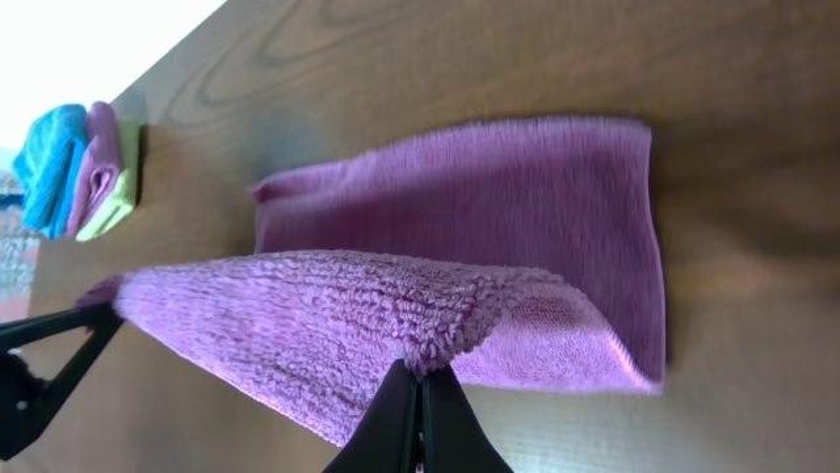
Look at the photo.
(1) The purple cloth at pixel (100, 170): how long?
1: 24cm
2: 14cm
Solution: 2: 14cm
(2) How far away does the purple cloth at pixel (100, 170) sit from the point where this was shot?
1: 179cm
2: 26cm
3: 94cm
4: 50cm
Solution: 4: 50cm
